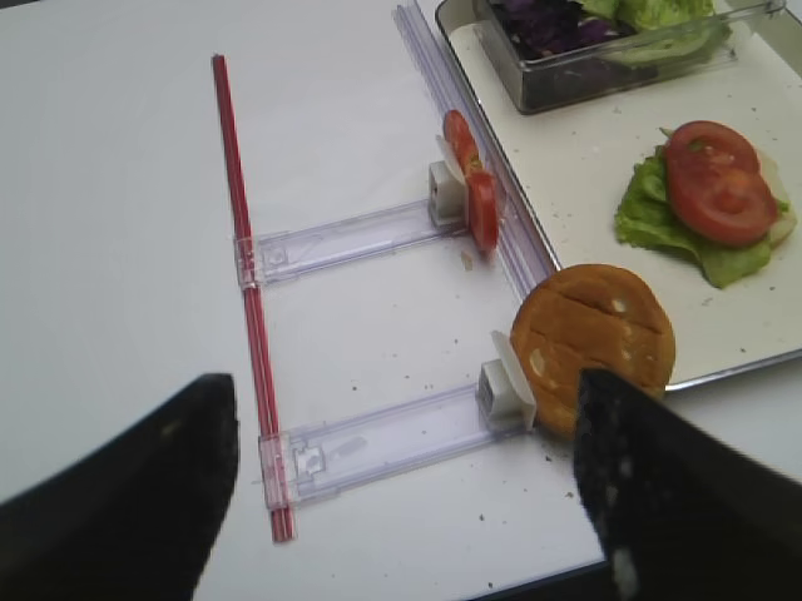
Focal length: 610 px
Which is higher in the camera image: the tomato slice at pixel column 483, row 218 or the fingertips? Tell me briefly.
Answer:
The tomato slice at pixel column 483, row 218 is higher in the camera image.
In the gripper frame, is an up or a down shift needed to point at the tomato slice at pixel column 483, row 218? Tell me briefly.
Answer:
Move down.
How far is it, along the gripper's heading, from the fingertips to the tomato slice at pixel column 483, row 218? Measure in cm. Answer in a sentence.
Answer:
Along the tool axis, the tomato slice at pixel column 483, row 218 sits beyond the tool tip by 23.6 centimetres.
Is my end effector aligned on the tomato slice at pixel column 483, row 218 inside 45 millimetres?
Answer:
no
